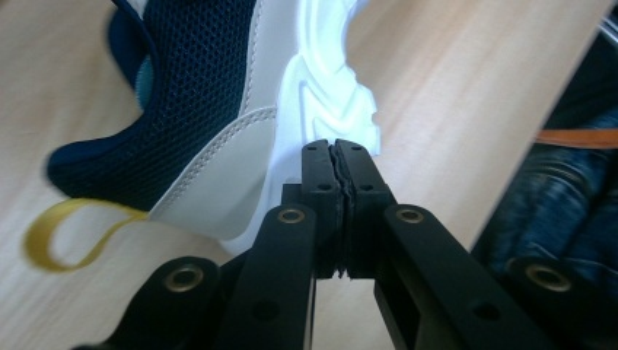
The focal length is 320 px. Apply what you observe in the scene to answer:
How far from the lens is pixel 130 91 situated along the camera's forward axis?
0.177 meters

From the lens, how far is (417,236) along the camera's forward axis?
0.233ft

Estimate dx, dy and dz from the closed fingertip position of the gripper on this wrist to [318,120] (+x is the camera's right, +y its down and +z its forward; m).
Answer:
(-0.001, -0.019, 0.027)

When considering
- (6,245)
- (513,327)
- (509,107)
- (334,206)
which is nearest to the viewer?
(513,327)

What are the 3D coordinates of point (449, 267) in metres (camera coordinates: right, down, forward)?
(0.027, 0.018, 0.061)

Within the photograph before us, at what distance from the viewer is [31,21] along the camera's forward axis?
171 mm

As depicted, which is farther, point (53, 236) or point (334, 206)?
point (53, 236)

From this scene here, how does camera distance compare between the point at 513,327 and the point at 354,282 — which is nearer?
the point at 513,327

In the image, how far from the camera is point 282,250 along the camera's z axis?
0.067 m

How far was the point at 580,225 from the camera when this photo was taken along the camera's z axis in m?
0.234

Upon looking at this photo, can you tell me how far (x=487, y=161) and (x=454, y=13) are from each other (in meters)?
0.101

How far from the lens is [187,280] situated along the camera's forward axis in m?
0.061

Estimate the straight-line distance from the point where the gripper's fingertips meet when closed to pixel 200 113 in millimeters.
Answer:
46

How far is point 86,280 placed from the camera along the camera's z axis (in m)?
0.167

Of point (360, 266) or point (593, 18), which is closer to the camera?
point (360, 266)

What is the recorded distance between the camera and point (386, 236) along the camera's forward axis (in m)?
0.077

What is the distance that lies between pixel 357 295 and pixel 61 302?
0.526 ft

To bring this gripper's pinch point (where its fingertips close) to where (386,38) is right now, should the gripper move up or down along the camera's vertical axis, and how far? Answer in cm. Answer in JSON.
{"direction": "up", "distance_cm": 8.3}

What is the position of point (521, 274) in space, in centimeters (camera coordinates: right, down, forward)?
(4.1, 1.9, 6.0)

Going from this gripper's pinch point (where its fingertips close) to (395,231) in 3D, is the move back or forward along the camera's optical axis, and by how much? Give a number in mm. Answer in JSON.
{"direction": "back", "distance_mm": 35}

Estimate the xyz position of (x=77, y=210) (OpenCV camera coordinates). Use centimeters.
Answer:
(-12.4, 1.9, 16.8)

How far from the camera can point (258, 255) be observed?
0.066m

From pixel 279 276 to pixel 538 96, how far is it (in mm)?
239

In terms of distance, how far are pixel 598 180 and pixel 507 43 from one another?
0.131 metres

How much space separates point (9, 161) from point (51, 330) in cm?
9.1

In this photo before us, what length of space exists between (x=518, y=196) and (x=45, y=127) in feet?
1.061

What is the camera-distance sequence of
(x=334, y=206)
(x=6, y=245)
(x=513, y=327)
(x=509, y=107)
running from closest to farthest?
1. (x=513, y=327)
2. (x=334, y=206)
3. (x=6, y=245)
4. (x=509, y=107)
